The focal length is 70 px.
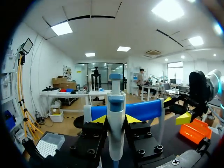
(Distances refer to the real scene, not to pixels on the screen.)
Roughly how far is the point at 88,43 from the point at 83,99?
8.933ft

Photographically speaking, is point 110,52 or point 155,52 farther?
point 110,52

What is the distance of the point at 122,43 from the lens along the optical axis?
112.15 inches

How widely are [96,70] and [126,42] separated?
1.715 meters

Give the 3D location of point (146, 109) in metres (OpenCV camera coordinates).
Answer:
(0.108, 0.076, 0.237)

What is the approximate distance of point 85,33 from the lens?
73.50 inches

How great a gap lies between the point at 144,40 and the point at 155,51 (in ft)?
4.284

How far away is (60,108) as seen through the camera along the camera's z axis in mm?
2190

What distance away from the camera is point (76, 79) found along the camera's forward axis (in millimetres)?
5362

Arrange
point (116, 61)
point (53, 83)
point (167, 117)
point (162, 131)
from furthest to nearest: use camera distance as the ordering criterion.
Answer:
point (116, 61)
point (53, 83)
point (167, 117)
point (162, 131)

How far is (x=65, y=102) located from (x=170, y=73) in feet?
24.210

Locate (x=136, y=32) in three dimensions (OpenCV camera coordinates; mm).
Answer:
(678, -1795, 1833)

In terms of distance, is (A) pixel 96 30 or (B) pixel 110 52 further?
(B) pixel 110 52

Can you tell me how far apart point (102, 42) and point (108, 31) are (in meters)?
0.830

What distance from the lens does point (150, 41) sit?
235.0 cm

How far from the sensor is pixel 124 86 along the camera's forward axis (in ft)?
20.287

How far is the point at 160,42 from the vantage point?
7.292 feet

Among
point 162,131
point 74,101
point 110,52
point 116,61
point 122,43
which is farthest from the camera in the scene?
point 116,61

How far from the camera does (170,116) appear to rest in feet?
5.603

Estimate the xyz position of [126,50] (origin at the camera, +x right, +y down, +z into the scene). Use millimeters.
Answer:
(587, -1980, 3636)

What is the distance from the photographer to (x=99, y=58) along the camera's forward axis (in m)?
5.331

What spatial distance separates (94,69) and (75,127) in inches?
192.23

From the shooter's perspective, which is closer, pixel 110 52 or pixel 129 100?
pixel 129 100
